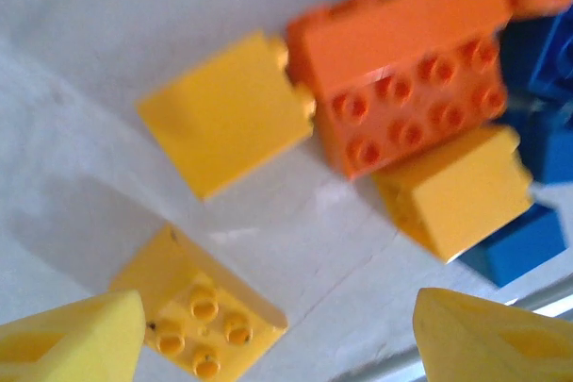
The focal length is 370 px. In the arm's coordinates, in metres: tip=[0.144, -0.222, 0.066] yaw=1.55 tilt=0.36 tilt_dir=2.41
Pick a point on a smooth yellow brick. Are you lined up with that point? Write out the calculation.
Smooth yellow brick: pixel (234, 112)
Where the gripper would land: (245, 236)
Error right in the image ~ -0.008 m
Error up in the image ~ 0.048 m
Image right, in the arm's axes = (cos(yaw), sin(yaw)) = (cos(1.55), sin(1.55)) = (0.021, 1.000)
Image up, in the arm's axes = (-sin(yaw), cos(yaw)) = (-1.000, 0.021)
Move = error right * image right + error up * image up = -0.008 * (0.021, 1.000) + 0.048 * (-1.000, 0.021) = (-0.048, -0.007) m
Goal = tip + move = (0.144, -0.222) + (-0.048, -0.007) = (0.096, -0.229) m
Length of the move = sqrt((-0.048)**2 + (-0.007)**2) = 0.049 m
Lined up (within 0.02 m)? 0.049 >= 0.02, so no
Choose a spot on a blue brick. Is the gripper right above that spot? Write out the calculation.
Blue brick: pixel (531, 240)
Where the gripper would land: (245, 236)
Error right in the image ~ 0.097 m
Error up in the image ~ 0.001 m
Image right, in the arm's axes = (cos(yaw), sin(yaw)) = (cos(1.55), sin(1.55)) = (0.021, 1.000)
Image up, in the arm's axes = (-sin(yaw), cos(yaw)) = (-1.000, 0.021)
Move = error right * image right + error up * image up = 0.097 * (0.021, 1.000) + 0.001 * (-1.000, 0.021) = (0.001, 0.097) m
Goal = tip + move = (0.144, -0.222) + (0.001, 0.097) = (0.145, -0.125) m
Length of the move = sqrt(0.001**2 + 0.097**2) = 0.097 m
Lined up (within 0.02 m)? 0.097 >= 0.02, so no
